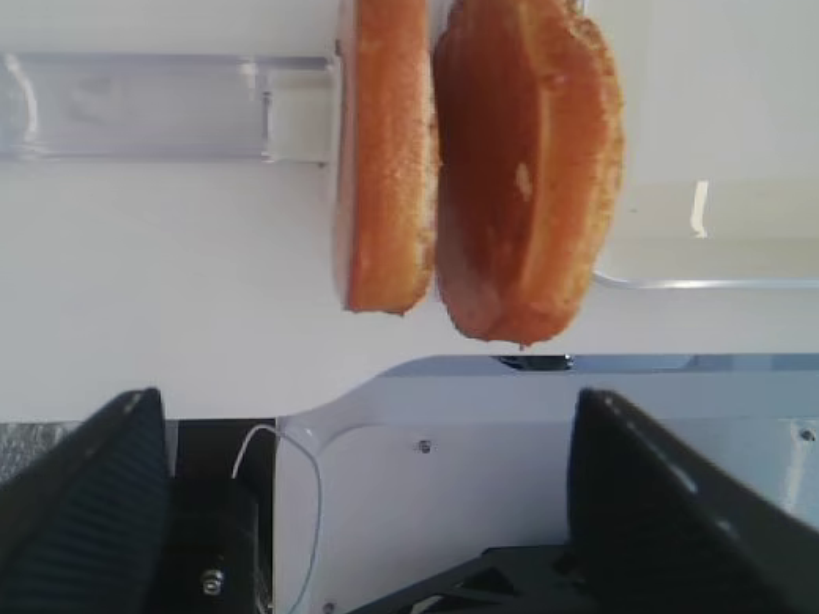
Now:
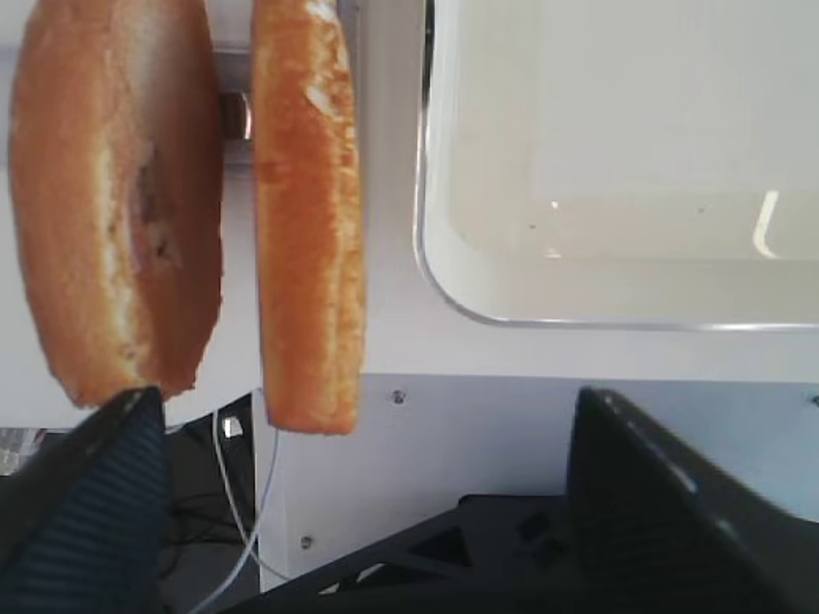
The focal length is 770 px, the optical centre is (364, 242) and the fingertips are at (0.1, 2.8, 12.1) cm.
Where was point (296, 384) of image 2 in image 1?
[555, 263]
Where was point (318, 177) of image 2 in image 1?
[589, 84]
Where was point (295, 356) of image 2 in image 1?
[562, 232]
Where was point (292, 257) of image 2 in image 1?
[569, 145]
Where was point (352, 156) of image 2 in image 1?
[611, 70]
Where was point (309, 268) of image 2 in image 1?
[583, 153]
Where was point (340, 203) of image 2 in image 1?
[608, 102]
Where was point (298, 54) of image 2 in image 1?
[549, 7]
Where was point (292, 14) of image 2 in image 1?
out of view
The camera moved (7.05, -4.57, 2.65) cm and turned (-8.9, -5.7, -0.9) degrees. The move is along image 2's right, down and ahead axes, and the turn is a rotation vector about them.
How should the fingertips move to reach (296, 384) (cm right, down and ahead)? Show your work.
In image 1: (555, 263)
Lens distortion: small
Corrected for the turn = (555, 263) rotated by (8.9, 5.7, 0.9) degrees = (641, 145)
Shift in x = 641 - 296 = 345 px
Pixels from centre = 641 - 364 = 277 px
Depth = (focal length · move right - pixels from centre · move ahead) / shift = (770 · 7.05 - 277 · 2.65) / 345 = (5428.5 - 734.05) / 345 = 4694.45 / 345 = 13.6 cm
Right of the camera = (x - centre x) · depth / focal length = (296 - 364) · 13.6 / 770 = -1.2 cm
Down from the camera = (y - centre y) · depth / focal length = (384 - 242) · 13.6 / 770 = 2.5 cm
Offset = (right, down, depth) - fingertips = (-1.2, 2.5, 13.6) - (0.1, 2.8, 12.1) = (-1.3, -0.3, 1.5) cm
Between the fingers? no
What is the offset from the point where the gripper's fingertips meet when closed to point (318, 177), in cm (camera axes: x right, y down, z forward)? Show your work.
In image 1: (589, 84)
Lens distortion: small
Corrected for the turn = (589, 84) rotated by (8.9, 5.7, 0.9) degrees = (692, -50)
Shift in x = 692 - 318 = 374 px
Pixels from centre = 692 - 364 = 328 px
Depth = (focal length · move right - pixels from centre · move ahead) / shift = (770 · 7.05 - 328 · 2.65) / 374 = (5428.5 - 869.2) / 374 = 4559.3 / 374 = 12.2 cm
Right of the camera = (x - centre x) · depth / focal length = (318 - 364) · 12.2 / 770 = -0.7 cm
Down from the camera = (y - centre y) · depth / focal length = (177 - 242) · 12.2 / 770 = -1.0 cm
Offset = (right, down, depth) - fingertips = (-0.7, -1.0, 12.2) - (0.1, 2.8, 12.1) = (-0.8, -3.8, 0.1) cm
Between the fingers? no
